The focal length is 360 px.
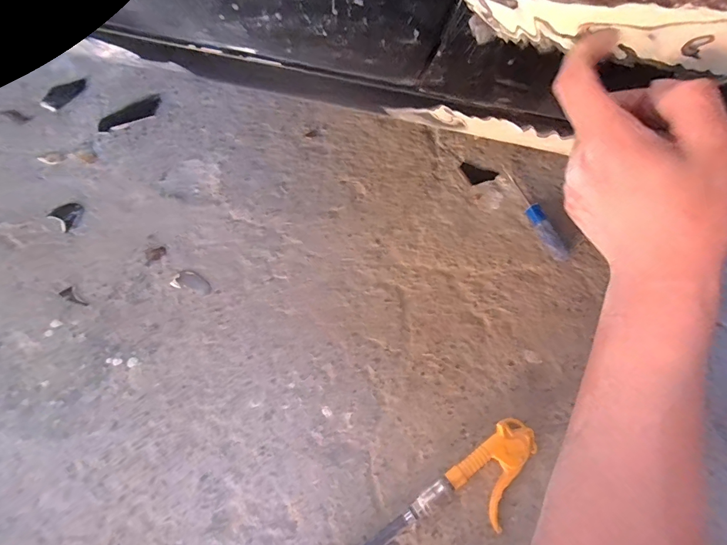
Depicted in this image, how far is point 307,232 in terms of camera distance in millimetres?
571

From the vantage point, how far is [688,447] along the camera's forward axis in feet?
0.569

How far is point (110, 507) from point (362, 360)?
35.1 cm

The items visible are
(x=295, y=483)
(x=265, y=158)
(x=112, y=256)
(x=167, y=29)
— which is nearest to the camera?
(x=167, y=29)

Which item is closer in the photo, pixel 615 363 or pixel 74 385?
pixel 615 363

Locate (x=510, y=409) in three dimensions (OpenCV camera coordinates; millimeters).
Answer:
(200, 187, 489)

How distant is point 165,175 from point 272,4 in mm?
445

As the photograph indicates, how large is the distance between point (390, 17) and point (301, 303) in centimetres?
37.8

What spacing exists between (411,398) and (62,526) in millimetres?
447

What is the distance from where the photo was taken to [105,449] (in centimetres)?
45.3

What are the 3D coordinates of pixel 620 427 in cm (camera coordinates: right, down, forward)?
(13.2, 7.9, 18.3)

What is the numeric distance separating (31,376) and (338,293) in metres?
0.422

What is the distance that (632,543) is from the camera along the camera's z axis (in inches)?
6.59

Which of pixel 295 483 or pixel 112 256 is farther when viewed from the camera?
pixel 112 256

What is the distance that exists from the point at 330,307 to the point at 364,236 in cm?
12.9

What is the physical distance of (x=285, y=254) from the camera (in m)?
0.556

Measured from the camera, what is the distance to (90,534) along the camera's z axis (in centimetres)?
42.4

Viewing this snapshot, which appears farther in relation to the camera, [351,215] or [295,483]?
[351,215]

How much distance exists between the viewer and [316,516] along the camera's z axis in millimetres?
430

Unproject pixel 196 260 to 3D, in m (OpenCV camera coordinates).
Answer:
(-0.256, -0.018, 0.548)

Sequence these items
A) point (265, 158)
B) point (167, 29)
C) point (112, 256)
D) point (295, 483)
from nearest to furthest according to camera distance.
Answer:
point (167, 29), point (295, 483), point (112, 256), point (265, 158)

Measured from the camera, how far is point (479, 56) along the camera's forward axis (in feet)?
0.803

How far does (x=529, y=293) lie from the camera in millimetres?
554
